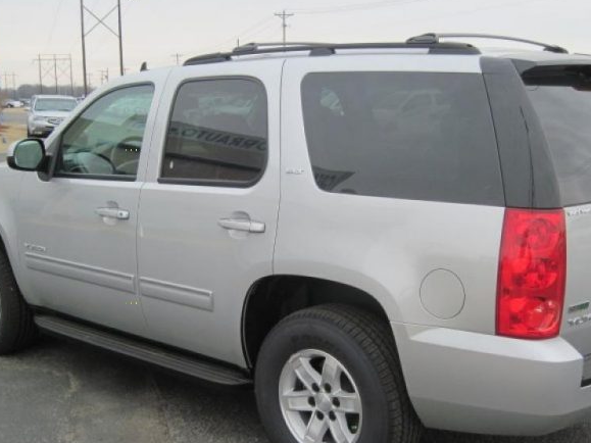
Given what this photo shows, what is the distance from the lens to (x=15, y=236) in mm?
4812

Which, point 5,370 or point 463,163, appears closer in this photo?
point 463,163

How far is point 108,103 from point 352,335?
2.22 metres

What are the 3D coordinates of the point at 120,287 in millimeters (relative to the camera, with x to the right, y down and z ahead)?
(-946, 358, 4118)

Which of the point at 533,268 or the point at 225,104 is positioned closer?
the point at 533,268

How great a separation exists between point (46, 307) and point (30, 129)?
26.9 meters

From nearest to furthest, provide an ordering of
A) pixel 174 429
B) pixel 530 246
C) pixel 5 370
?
pixel 530 246 → pixel 174 429 → pixel 5 370

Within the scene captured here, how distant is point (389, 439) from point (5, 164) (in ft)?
10.6

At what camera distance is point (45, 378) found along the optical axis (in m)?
4.71

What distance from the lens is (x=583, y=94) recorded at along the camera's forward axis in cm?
314

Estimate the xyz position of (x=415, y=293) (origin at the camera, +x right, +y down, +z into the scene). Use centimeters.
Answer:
(47, 28, 289)

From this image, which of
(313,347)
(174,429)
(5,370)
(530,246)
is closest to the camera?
(530,246)

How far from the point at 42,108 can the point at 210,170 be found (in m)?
28.8

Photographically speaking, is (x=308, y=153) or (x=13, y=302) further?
(x=13, y=302)

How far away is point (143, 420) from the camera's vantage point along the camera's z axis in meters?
4.07

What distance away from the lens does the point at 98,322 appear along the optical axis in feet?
14.5

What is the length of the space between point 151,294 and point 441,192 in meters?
1.75

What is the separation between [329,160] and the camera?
3.28 meters

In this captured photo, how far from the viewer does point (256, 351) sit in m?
3.70

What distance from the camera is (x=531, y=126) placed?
9.18 feet

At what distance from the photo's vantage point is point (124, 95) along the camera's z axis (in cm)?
437

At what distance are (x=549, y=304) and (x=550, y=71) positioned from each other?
0.97m

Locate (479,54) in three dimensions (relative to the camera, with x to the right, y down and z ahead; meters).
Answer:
(0.74, -0.67, 3.01)
